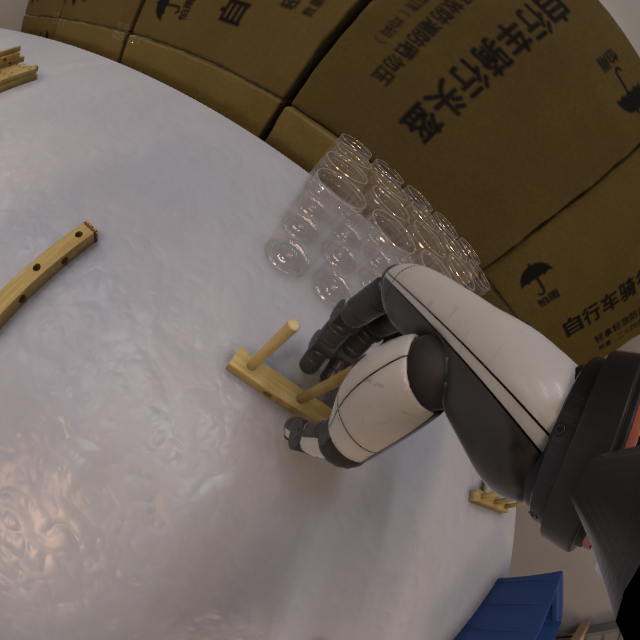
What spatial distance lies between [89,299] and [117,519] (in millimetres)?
177

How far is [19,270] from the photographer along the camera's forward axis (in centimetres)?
14.1

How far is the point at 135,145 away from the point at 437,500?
647 millimetres

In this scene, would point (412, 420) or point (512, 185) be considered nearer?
point (412, 420)

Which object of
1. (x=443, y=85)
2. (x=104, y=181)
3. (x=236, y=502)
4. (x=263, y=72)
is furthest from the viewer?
(x=263, y=72)

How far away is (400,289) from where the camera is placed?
5.41 inches

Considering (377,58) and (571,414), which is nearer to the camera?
(571,414)

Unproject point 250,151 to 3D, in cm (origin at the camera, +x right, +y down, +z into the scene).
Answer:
(-12.7, -30.9, 43.2)

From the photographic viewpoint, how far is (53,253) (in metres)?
0.158

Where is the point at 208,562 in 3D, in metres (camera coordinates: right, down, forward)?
(-0.083, 0.180, 0.138)

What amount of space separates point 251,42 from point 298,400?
681mm

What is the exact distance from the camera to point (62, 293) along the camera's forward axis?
165 millimetres

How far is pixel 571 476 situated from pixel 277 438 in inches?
8.67

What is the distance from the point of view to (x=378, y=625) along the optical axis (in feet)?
0.513

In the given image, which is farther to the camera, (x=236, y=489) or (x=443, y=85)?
(x=443, y=85)

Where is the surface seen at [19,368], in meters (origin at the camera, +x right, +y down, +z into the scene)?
(-0.230, 0.037, 0.119)

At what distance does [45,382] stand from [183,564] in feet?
0.553

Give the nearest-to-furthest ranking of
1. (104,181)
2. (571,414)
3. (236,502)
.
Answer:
(571,414), (236,502), (104,181)

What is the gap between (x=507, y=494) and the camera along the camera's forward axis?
64 mm

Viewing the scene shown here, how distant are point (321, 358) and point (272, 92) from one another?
1.848ft

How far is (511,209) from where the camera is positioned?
0.452 meters

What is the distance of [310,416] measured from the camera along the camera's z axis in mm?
237

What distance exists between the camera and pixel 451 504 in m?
0.294
